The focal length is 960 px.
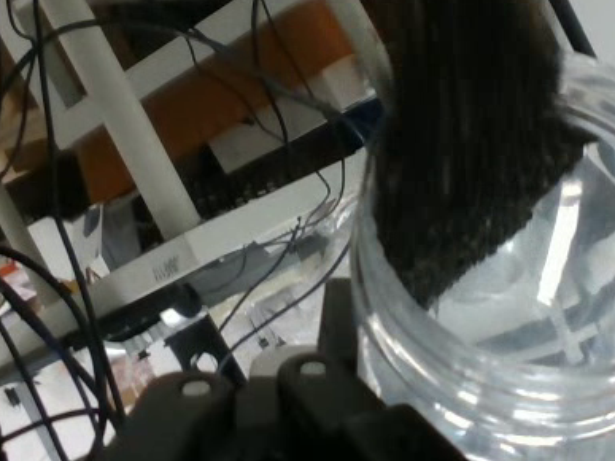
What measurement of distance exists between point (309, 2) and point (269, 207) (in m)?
0.529

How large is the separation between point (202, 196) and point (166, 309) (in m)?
0.536

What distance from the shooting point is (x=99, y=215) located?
1892mm

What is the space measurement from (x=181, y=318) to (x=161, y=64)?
47.8 centimetres

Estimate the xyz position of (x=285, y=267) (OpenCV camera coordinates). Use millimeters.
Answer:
(-47, 79, 2024)

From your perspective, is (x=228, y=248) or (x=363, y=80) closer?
(x=228, y=248)

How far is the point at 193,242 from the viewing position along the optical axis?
2.812 feet

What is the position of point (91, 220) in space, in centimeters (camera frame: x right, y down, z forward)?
(-42.0, -2.1, 189.8)

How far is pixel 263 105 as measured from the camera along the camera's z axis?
1438 mm

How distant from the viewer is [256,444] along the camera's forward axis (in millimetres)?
142

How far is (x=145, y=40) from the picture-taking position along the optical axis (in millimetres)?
1719

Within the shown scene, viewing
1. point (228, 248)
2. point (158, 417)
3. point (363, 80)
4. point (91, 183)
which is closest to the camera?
point (158, 417)

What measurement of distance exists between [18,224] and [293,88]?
0.628 m

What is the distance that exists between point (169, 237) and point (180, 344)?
1.291 ft

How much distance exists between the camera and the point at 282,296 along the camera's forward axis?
205.8 cm

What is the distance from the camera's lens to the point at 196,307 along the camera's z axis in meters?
1.170

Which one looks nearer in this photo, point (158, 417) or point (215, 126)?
point (158, 417)

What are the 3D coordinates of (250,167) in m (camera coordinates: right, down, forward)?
(-0.090, -0.099, 1.513)

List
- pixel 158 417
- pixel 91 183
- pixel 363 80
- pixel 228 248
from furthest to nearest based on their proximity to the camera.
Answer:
pixel 91 183 → pixel 363 80 → pixel 228 248 → pixel 158 417

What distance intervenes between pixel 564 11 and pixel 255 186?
0.656 metres

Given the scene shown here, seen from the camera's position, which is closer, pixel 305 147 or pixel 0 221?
pixel 305 147

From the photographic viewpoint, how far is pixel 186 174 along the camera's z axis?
61.86 inches

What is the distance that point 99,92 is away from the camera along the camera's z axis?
90.5cm
